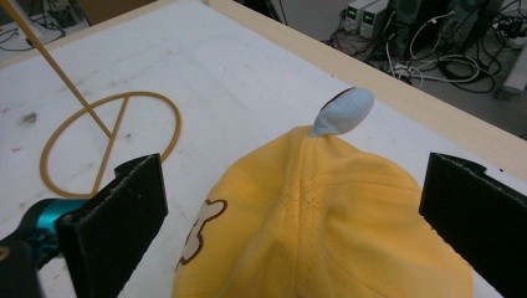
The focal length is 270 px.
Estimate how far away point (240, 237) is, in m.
0.125
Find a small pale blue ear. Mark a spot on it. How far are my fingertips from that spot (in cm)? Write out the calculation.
Where the fingertips would meet: at (285, 164), depth: about 11.2 cm
Small pale blue ear: at (343, 111), depth: about 12.8 cm
Forward = object depth - fingertip depth = 12.8 - 11.2 = 1.6 cm
Right of the fingertips: about 2.9 cm
Down from the fingertips: about -2.4 cm
Distance = sqrt(forward^2 + right^2 + down^2) = sqrt(1.6^2 + 2.9^2 + (-2.4)^2) = 4.1 cm
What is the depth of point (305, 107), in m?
0.316
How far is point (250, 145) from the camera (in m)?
0.287
